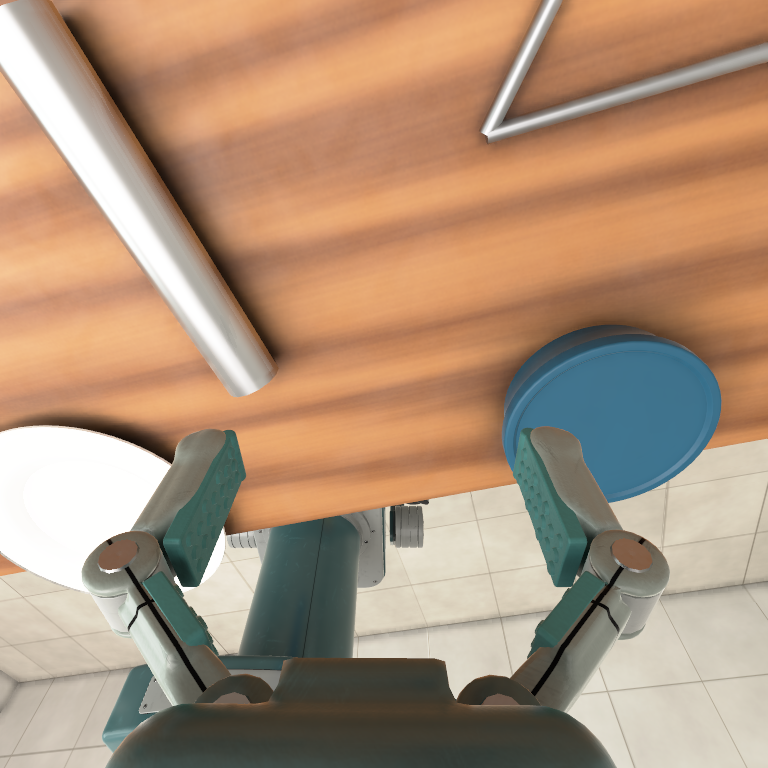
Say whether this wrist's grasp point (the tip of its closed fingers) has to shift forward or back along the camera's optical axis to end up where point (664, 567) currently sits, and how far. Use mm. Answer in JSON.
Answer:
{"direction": "back", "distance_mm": 39}

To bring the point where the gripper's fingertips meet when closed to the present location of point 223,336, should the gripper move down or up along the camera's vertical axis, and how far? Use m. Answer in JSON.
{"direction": "up", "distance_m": 0.041}

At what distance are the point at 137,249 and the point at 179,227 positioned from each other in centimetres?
2.2

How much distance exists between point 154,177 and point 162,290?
0.167 feet

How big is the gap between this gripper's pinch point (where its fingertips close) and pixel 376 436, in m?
0.196

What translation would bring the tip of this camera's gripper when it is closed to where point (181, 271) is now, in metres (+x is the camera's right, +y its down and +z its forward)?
(-0.095, -0.071, 0.101)

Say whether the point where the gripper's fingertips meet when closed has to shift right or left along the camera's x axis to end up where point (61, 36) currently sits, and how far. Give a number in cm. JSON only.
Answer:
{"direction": "left", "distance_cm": 12.4}

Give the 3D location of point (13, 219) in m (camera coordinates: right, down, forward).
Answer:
(-0.191, -0.085, 0.237)

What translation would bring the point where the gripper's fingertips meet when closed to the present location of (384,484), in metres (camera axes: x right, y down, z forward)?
(0.002, 0.057, 0.220)

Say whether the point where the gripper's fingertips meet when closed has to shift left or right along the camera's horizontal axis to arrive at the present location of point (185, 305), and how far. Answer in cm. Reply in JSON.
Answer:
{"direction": "left", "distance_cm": 9.7}

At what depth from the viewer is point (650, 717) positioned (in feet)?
4.832

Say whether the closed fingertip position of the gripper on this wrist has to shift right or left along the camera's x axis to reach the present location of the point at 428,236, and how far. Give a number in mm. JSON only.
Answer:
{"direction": "right", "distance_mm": 25}

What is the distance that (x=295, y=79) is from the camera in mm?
203

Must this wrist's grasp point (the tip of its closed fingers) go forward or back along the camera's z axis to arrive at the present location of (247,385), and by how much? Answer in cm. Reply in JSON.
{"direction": "forward", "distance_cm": 13.5}

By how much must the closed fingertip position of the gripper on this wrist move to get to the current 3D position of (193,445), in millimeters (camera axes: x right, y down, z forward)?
(-43, -2, -11)

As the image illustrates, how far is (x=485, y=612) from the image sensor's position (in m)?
1.839

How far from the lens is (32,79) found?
0.581 feet

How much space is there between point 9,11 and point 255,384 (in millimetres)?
174

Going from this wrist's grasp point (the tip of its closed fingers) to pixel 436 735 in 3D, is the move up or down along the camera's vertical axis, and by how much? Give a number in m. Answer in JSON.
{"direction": "down", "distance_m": 0.021}

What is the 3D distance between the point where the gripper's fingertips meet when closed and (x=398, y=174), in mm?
158
